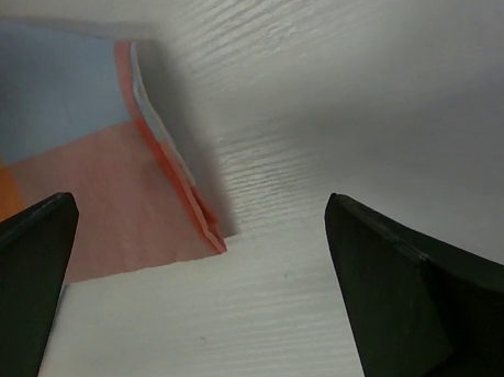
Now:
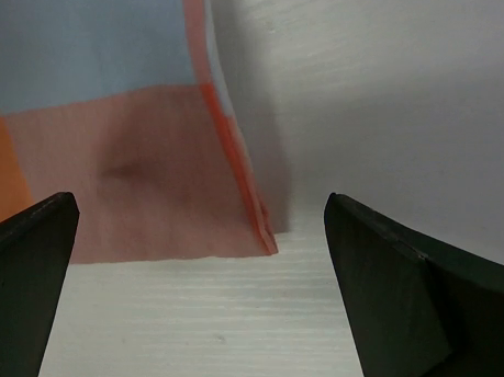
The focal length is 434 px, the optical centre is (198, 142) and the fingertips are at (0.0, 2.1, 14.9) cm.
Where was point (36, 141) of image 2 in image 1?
[32, 183]
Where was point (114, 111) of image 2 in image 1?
[84, 150]
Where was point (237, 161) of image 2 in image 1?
[174, 176]
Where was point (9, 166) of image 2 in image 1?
[14, 205]
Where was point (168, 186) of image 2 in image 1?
[129, 205]
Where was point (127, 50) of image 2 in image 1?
[89, 103]
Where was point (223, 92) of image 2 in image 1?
[156, 124]
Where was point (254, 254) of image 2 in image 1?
[208, 255]
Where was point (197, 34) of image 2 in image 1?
[127, 84]
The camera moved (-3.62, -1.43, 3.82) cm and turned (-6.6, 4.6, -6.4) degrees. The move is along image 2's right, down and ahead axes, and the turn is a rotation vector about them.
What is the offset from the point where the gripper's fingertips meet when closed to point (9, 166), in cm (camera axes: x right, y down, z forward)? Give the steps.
Same point in image 1: (14, 205)
Lens distortion: small
Without the rotation = (14, 205) rotated by (6.6, -4.6, 6.4) degrees = (-30, 133)
Shift in x = -30 - 9 = -39 px
Pixels from centre = -30 - 198 = -228 px
Depth = (focal length * move right - pixels from centre * move ahead) / shift = (434 * (-3.62) - (-228) * 3.82) / (-39) = (-1571.08 - (-870.96)) / (-39) = -700.12 / (-39) = 18.0 cm
Right of the camera = (x - centre x) * depth / focal length = (9 - 198) * 18.0 / 434 = -7.8 cm
Down from the camera = (y - centre y) * depth / focal length = (166 - 142) * 18.0 / 434 = 1.0 cm
From the fingertips = (right, down, depth) - fingertips = (-7.8, 1.0, 18.0) - (0.0, 2.1, 14.9) = (-7.8, -1.1, 3.1) cm
Between the fingers? no
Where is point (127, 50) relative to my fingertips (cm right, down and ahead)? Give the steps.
Same point in image 1: (89, 103)
Lens distortion: small
Without the rotation = (89, 103) rotated by (6.6, -4.6, 6.4) degrees = (57, 36)
Shift in x = 57 - 127 = -70 px
Pixels from centre = 57 - 198 = -141 px
Depth = (focal length * move right - pixels from centre * move ahead) / shift = (434 * (-3.62) - (-141) * 3.82) / (-70) = (-1571.08 - (-538.62)) / (-70) = -1032.46 / (-70) = 14.7 cm
Right of the camera = (x - centre x) * depth / focal length = (127 - 198) * 14.7 / 434 = -2.4 cm
Down from the camera = (y - centre y) * depth / focal length = (50 - 142) * 14.7 / 434 = -3.1 cm
From the fingertips = (right, down, depth) - fingertips = (-2.4, -3.1, 14.7) - (0.0, 2.1, 14.9) = (-2.4, -5.2, -0.2) cm
Between the fingers? no
